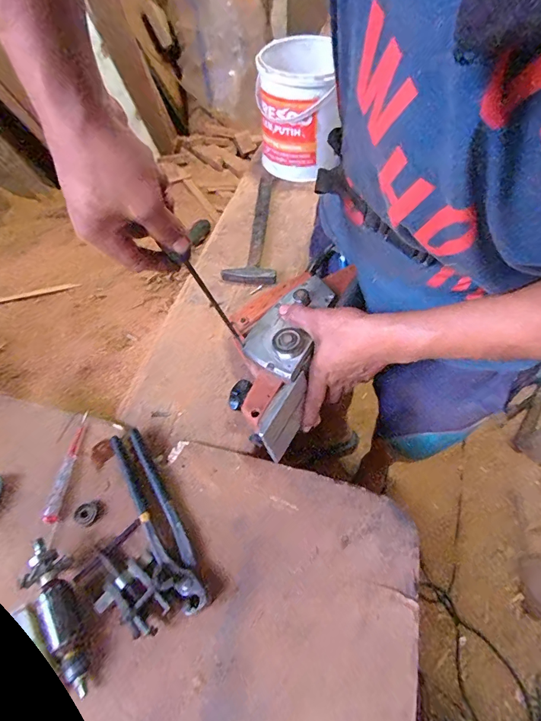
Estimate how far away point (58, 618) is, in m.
0.363
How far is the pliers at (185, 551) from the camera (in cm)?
44.1
